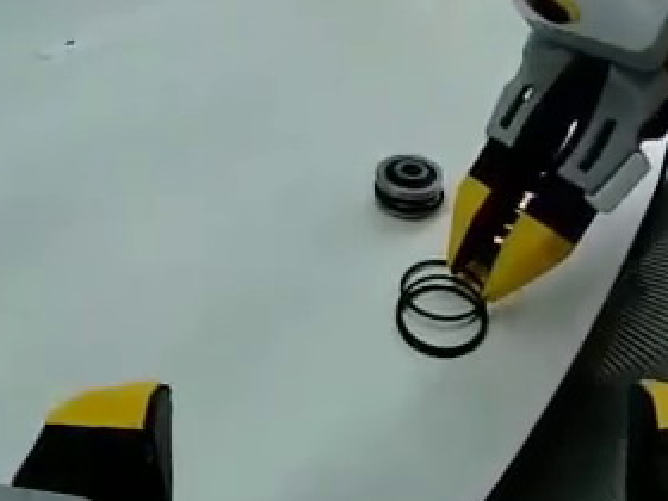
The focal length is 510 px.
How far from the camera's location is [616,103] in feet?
0.609

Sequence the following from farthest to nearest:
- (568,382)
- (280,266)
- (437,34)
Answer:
(437,34)
(280,266)
(568,382)

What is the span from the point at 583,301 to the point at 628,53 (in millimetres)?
134

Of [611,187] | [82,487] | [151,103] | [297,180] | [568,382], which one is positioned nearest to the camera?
[82,487]

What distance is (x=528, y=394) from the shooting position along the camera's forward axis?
20.9cm

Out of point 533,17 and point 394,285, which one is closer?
point 533,17

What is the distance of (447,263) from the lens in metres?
0.268

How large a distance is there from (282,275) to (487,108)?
0.807ft

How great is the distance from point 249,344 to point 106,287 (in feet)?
0.288

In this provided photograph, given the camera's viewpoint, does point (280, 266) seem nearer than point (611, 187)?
No

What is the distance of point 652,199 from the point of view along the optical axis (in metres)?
0.321

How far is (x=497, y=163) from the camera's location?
23.6cm

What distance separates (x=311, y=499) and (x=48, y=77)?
0.464 metres

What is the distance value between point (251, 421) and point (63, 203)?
0.650ft

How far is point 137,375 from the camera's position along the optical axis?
0.710 ft

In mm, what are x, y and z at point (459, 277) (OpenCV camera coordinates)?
(65, 15, 258)

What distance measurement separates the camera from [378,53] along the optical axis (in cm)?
47.9

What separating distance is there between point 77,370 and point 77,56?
40.4 centimetres

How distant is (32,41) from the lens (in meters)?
0.516

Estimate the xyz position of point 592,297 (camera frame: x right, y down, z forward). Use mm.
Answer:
(138, 30, 248)

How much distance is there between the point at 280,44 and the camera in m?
0.492

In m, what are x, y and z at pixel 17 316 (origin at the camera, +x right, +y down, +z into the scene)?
(-0.171, 0.043, 0.233)

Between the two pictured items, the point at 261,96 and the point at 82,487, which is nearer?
the point at 82,487
